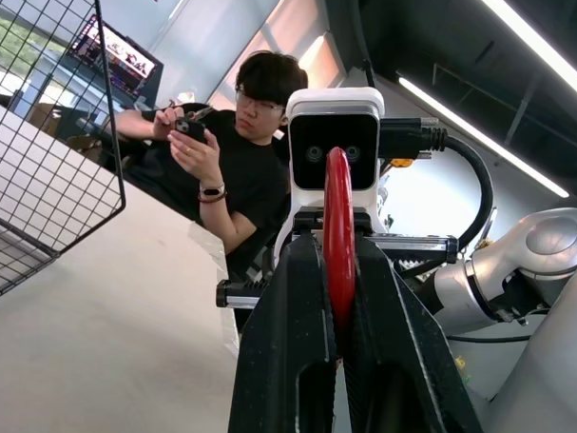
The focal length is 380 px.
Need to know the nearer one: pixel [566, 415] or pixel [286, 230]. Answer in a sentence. Between pixel [566, 415] and pixel [286, 230], the one that comes first in depth is pixel [286, 230].
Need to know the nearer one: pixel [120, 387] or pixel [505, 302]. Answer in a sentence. Between pixel [120, 387] and pixel [505, 302], the one that comes first in depth is pixel [120, 387].
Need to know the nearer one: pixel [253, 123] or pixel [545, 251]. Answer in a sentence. Between pixel [253, 123] and pixel [545, 251], the one that comes first in depth is pixel [545, 251].
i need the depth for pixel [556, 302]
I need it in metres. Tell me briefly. The camera's distance to pixel [556, 302] comes out to 0.255 metres.
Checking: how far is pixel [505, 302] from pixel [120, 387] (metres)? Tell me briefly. The 3D distance between pixel [505, 302] and pixel [120, 387] comes to 0.292 metres.
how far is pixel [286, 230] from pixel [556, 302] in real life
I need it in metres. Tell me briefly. distance from pixel [556, 302] to pixel [286, 230] is roughly 0.201 metres
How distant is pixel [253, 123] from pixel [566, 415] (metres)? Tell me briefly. Between pixel [566, 415] and pixel [253, 123], the distance is 0.845 metres.
